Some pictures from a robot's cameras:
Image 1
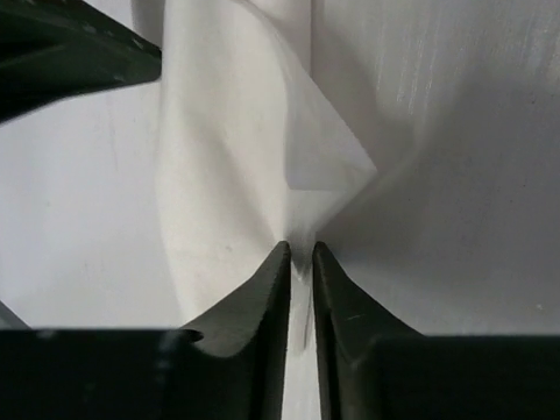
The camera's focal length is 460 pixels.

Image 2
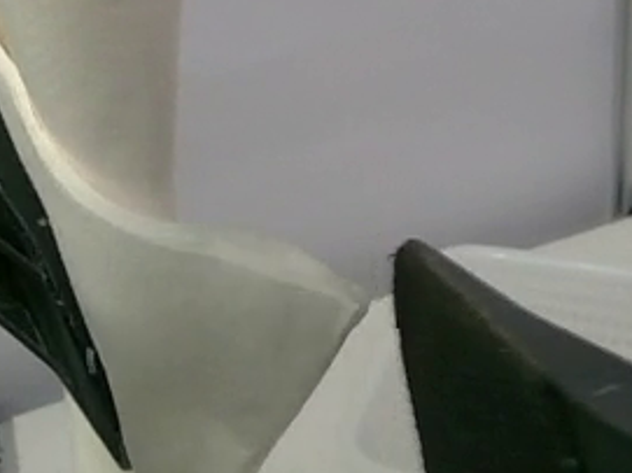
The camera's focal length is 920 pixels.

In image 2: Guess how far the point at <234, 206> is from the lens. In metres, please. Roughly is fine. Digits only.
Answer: 0.87
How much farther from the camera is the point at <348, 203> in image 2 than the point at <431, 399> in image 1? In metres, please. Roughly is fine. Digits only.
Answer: 0.89
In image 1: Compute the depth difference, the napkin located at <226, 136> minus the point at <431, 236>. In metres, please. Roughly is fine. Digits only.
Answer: 0.03
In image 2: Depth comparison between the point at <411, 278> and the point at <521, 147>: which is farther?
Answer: point at <521, 147>
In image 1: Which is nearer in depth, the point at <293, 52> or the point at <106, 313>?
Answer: point at <293, 52>
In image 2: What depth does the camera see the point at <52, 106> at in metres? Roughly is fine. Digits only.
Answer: 0.12
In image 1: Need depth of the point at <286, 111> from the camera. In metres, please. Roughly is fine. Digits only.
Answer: 0.14
